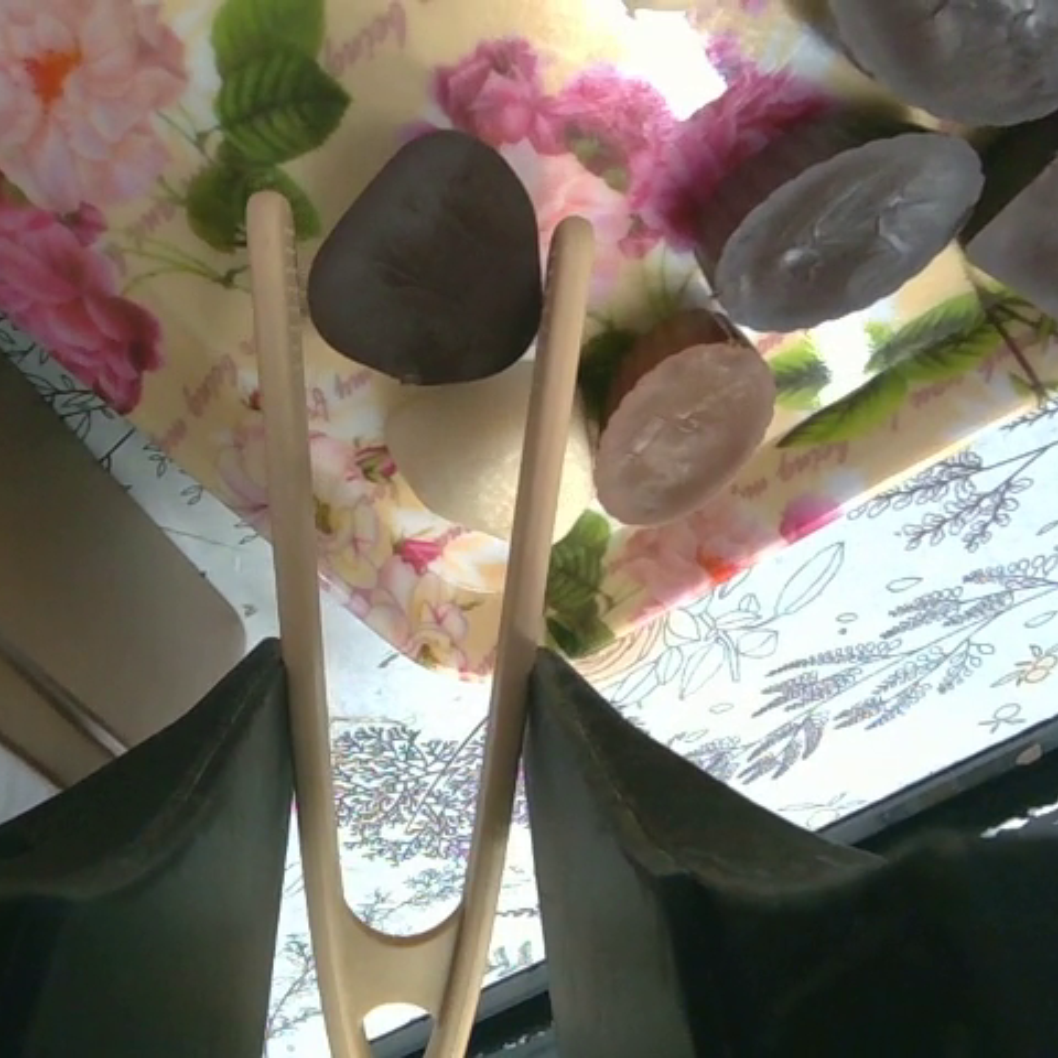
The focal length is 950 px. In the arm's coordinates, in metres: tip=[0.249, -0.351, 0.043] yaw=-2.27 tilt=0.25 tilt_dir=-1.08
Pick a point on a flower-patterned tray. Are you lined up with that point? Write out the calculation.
Flower-patterned tray: at (62, 131)
Spot straight below the gripper: (400, 541)
Offset right in the picture ~ -0.046 m
Offset up in the picture ~ 0.071 m
Picture right, in the arm's axes = (cos(yaw), sin(yaw)) = (cos(-2.27), sin(-2.27)) = (-0.644, -0.765)
Picture up, in the arm's axes = (-sin(yaw), cos(yaw)) = (0.765, -0.644)
Move = offset right * picture right + offset up * picture up = -0.046 * (-0.644, -0.765) + 0.071 * (0.765, -0.644) = (0.084, -0.011) m
Target = tip + move = (0.249, -0.351) + (0.084, -0.011) = (0.333, -0.362) m
Distance to move = sqrt(0.084**2 + (-0.011)**2) = 0.085 m
Lined up (within 0.02 m)? 0.085 >= 0.02, so no
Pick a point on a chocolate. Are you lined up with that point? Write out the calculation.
Chocolate: at (426, 263)
Spot straight below the gripper: (400, 541)
Offset right in the picture ~ 0.002 m
Offset up in the picture ~ 0.061 m
Picture right, in the arm's axes = (cos(yaw), sin(yaw)) = (cos(-2.27), sin(-2.27)) = (-0.644, -0.765)
Picture up, in the arm's axes = (-sin(yaw), cos(yaw)) = (0.765, -0.644)
Move = offset right * picture right + offset up * picture up = 0.002 * (-0.644, -0.765) + 0.061 * (0.765, -0.644) = (0.045, -0.041) m
Target = tip + move = (0.249, -0.351) + (0.045, -0.041) = (0.294, -0.392) m
Distance to move = sqrt(0.045**2 + (-0.041)**2) = 0.061 m
Lined up (within 0.02 m)? 0.061 >= 0.02, so no
